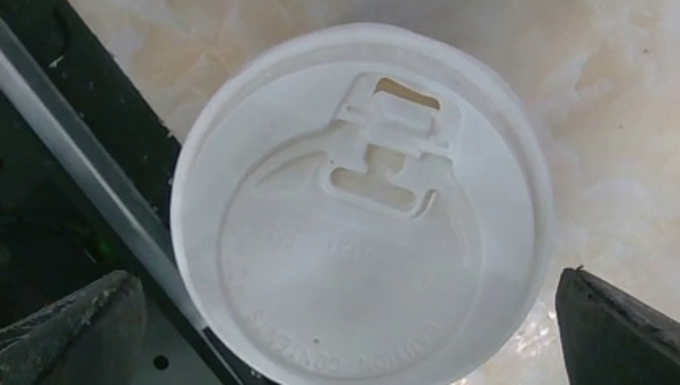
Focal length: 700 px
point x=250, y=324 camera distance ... 167 millimetres
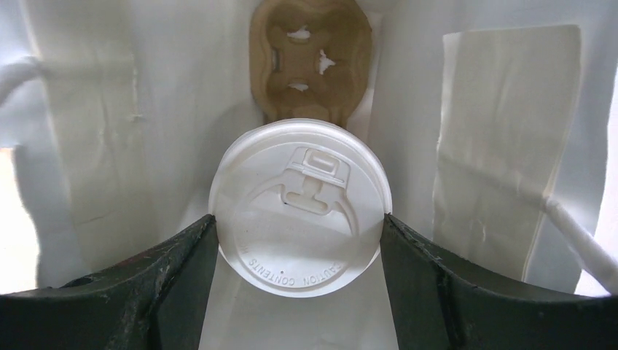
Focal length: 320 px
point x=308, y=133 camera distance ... 135 millimetres
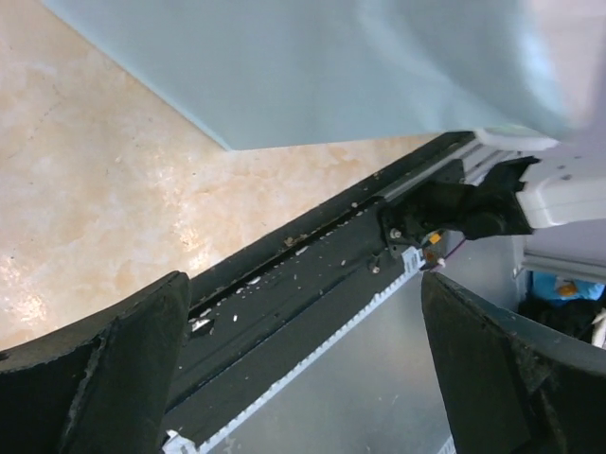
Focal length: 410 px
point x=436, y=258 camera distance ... 598 millimetres
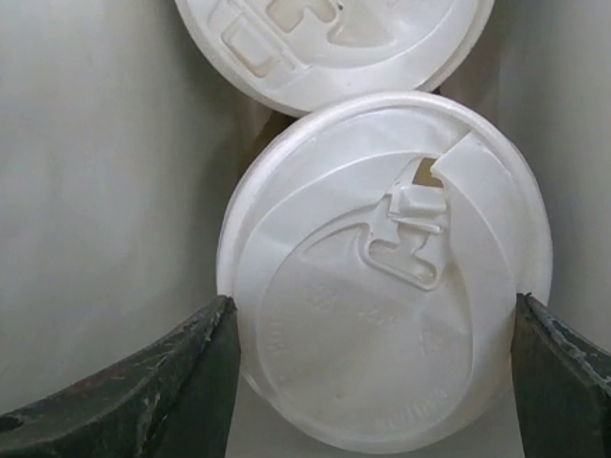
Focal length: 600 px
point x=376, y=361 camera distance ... 149 millimetres
